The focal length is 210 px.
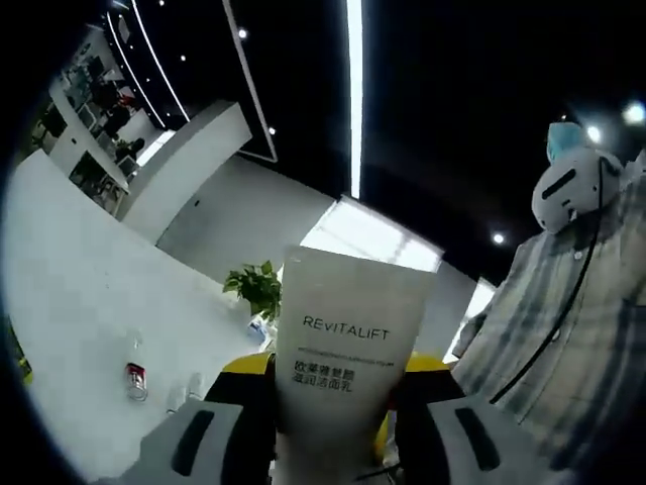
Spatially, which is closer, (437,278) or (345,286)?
(345,286)

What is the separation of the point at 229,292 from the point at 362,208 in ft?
7.236

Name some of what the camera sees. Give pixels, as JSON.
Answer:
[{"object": "white table", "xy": [71, 303]}]

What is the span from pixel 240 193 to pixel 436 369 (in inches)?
142.74

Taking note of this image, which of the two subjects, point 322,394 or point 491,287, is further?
point 491,287

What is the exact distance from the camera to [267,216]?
3.006 m

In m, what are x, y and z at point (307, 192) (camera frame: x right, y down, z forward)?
(-0.392, -0.978, 3.174)

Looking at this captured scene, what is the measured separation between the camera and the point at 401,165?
7.330 ft

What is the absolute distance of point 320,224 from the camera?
298.2 cm

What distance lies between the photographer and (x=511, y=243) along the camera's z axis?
6.711 ft

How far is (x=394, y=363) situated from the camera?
0.074 m

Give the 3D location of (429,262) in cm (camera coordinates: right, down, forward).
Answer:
(135.0, 8.6, 276.5)

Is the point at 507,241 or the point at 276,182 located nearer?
the point at 507,241

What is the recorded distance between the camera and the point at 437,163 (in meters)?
1.932

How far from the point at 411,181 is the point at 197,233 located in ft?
10.472

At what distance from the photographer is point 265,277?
3.954 ft

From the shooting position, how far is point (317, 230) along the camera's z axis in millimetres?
2959

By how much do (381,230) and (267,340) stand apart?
2.333 metres
